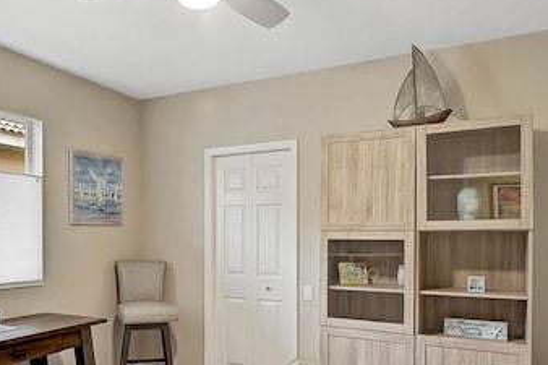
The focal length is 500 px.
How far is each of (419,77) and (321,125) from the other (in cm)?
85

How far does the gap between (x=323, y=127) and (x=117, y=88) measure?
6.14ft

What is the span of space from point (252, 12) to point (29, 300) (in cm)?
259

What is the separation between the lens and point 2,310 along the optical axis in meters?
3.26

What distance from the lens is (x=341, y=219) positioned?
138 inches

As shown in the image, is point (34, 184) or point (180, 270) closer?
point (34, 184)

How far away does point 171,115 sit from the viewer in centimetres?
475

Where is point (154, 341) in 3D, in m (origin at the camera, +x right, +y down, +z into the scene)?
(-1.13, 1.50, 4.48)

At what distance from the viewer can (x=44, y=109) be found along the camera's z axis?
3787 millimetres

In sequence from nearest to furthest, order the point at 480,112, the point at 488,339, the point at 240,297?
1. the point at 488,339
2. the point at 480,112
3. the point at 240,297

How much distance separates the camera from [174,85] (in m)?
4.47

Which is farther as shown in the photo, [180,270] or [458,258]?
[180,270]

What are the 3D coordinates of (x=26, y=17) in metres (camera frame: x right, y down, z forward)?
(-1.50, -0.99, 3.01)

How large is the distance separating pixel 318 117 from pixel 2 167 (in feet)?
7.98

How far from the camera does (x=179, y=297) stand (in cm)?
454

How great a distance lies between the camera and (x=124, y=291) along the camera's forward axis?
428 centimetres

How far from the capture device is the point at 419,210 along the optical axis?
3.33 meters

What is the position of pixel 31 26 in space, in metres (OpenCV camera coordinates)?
(-1.54, -0.98, 3.15)

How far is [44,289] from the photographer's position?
3632 millimetres

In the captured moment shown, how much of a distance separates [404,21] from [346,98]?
2.74ft

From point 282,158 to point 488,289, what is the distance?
72.0 inches

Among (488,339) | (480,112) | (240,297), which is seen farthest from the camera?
(240,297)
